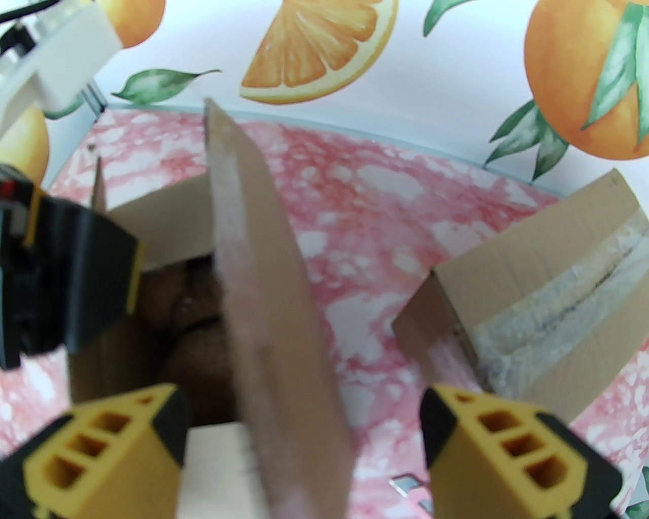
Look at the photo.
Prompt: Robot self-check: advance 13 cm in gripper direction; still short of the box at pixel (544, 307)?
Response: no

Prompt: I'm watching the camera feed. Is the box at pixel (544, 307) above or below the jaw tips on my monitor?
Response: above

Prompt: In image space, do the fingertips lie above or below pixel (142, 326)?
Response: below

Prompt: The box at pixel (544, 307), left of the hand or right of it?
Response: right

